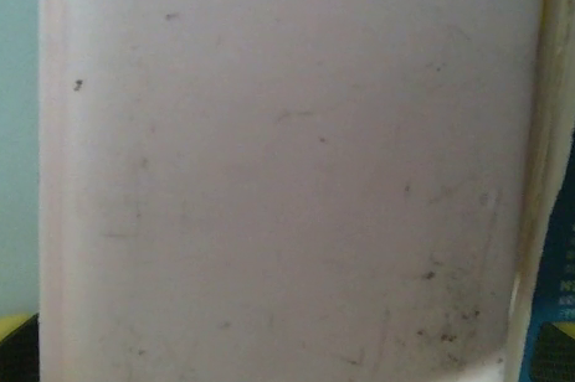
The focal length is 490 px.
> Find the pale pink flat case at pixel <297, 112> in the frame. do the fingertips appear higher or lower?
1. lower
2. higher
1
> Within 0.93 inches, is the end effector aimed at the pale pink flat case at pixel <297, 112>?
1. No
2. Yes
1
